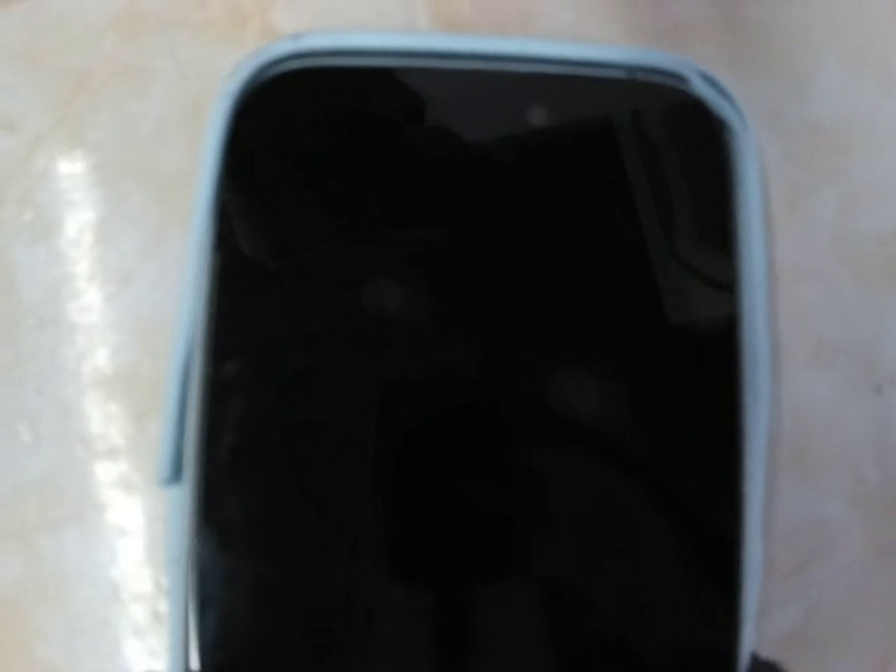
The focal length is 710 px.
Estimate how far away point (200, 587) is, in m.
0.09
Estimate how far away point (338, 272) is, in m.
0.09
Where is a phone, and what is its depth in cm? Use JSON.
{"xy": [471, 395], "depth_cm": 9.0}
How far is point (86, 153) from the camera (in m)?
0.10
